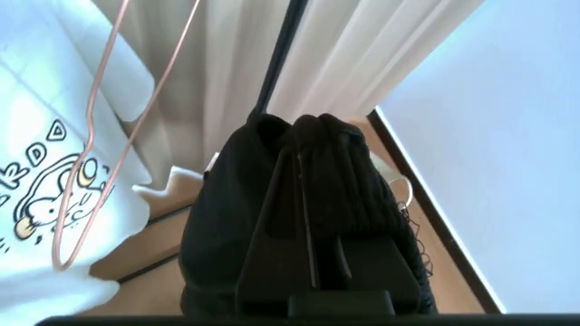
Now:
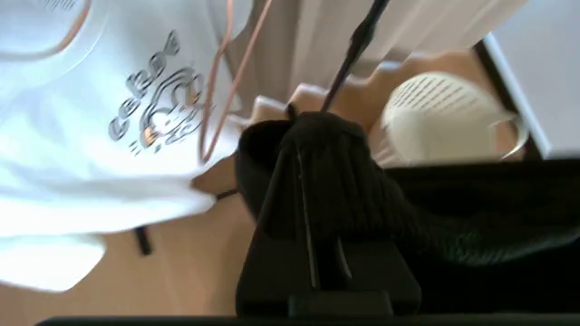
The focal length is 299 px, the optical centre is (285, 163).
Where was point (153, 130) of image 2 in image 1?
[32, 221]
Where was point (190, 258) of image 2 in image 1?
out of view
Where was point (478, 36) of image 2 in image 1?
[373, 105]
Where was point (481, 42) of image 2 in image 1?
[374, 111]
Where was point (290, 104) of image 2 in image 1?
[206, 172]
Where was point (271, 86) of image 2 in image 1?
[186, 156]
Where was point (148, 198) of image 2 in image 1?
[18, 303]
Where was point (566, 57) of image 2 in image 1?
[434, 124]
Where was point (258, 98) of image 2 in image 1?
[173, 168]
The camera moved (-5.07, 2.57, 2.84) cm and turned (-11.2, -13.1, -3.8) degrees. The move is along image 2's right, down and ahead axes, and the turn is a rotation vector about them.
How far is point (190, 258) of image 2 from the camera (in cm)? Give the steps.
In image 1: out of view, so can't triangulate
Estimated depth ≈ 116.2 cm
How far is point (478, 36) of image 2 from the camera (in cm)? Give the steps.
In image 1: (373, 105)
Lens distortion: small
With the camera's turn undone = (373, 105) rotated by (11.2, 13.1, 3.8) degrees = (470, 41)
Disparity in x = 470 - 478 = -8 px, too small to triangulate
Estimated depth ≈ 133.5 cm
